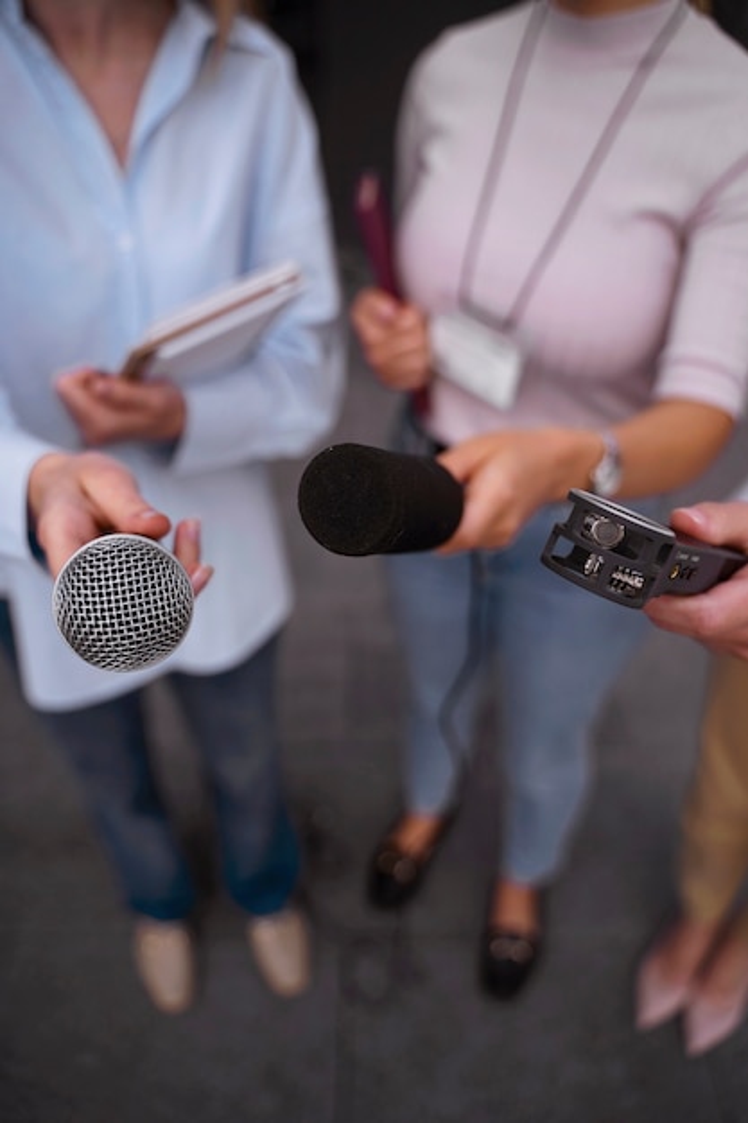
1. Estimate how far from the lens the black foam microphone seen at [377, 501] is. Answer in centimetres.
64.3
2. open gripper how much for the black foam microphone seen at [377, 501] in centimetres?
4.6
